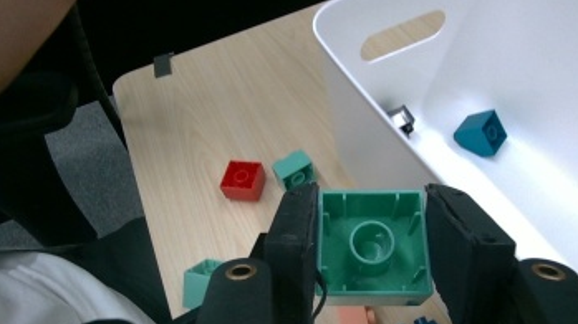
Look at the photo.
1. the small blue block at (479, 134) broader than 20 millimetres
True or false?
True
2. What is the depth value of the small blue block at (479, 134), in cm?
About 32.2 centimetres
